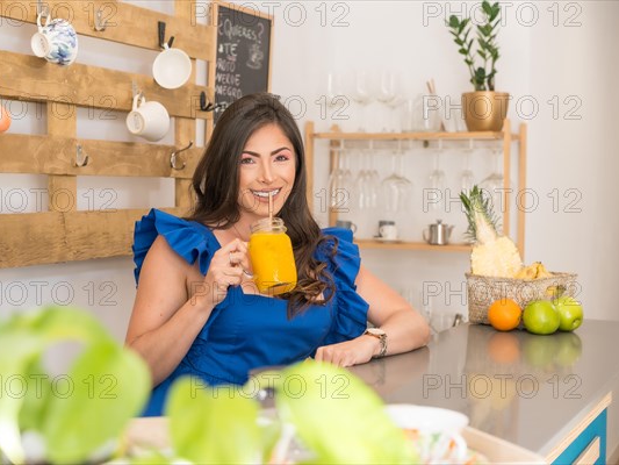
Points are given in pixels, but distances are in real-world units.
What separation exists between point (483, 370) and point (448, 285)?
2034mm

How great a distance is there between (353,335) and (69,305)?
1036mm

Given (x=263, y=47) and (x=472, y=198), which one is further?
(x=263, y=47)

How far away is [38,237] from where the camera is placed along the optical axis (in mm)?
2654

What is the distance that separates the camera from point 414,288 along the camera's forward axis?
12.8 ft

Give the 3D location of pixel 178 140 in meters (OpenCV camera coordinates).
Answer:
(-0.48, -0.34, 3.29)

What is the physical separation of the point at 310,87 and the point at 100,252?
160cm

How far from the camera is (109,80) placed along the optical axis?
291 centimetres

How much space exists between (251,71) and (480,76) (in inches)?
36.7

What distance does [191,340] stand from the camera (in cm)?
214

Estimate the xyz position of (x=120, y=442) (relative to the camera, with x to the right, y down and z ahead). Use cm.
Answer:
(-15, 17, 74)

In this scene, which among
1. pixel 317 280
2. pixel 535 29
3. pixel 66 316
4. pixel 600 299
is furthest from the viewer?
pixel 600 299

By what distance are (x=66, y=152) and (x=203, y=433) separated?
2360mm

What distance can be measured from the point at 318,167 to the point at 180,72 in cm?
115

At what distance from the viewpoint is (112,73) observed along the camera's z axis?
2922 millimetres

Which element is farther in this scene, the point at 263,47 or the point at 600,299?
the point at 600,299

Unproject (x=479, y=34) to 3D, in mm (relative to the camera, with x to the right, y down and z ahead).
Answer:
(683, -798, 3656)

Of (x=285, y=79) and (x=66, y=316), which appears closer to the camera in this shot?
(x=66, y=316)

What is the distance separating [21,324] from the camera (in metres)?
0.51

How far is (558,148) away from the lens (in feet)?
13.6

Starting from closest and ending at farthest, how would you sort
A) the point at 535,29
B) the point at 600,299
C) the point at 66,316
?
the point at 66,316 → the point at 535,29 → the point at 600,299

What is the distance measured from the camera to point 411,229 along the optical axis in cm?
399

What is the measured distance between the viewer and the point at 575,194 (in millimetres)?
4429
